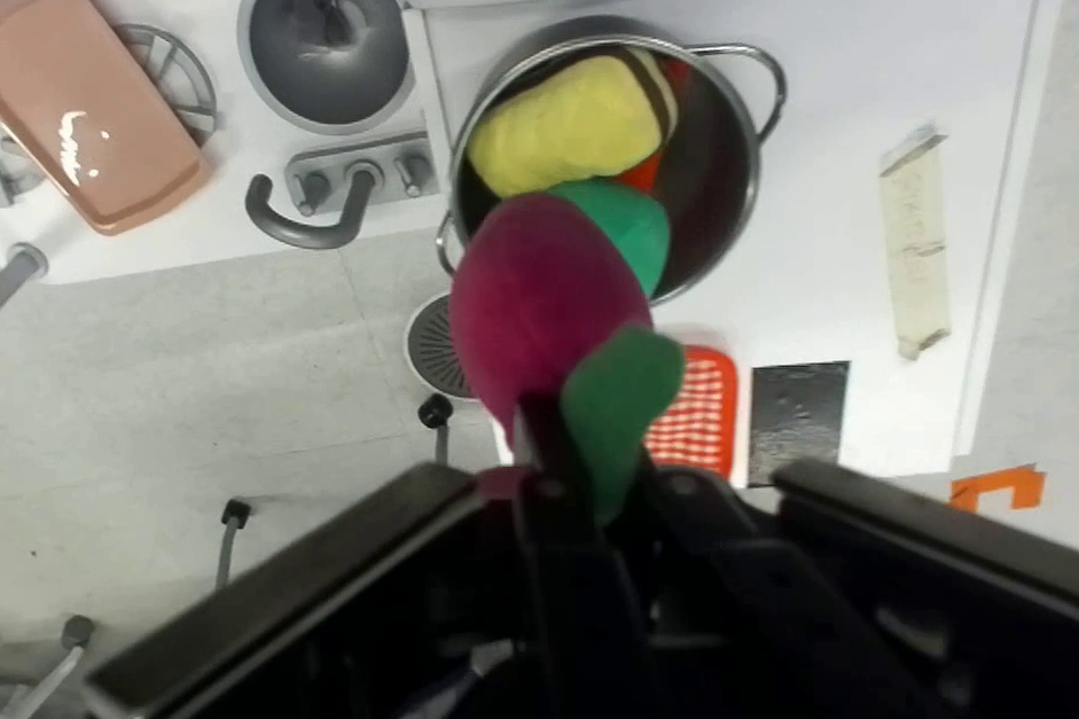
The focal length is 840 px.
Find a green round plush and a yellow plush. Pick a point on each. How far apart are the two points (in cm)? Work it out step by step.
Green round plush: pixel (630, 216), depth: about 33.0 cm
Yellow plush: pixel (589, 122), depth: about 31.4 cm
Offset in the image plane: about 3.7 cm
Depth offset = 33.0 - 31.4 = 1.6 cm
Distance = sqrt(offset in the image plane^2 + depth offset^2) = sqrt(3.7^2 + 1.6^2) = 4.0 cm
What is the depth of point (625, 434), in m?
0.142
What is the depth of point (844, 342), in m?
0.421
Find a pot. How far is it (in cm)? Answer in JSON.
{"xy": [706, 185], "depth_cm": 34.3}
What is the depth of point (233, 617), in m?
0.096
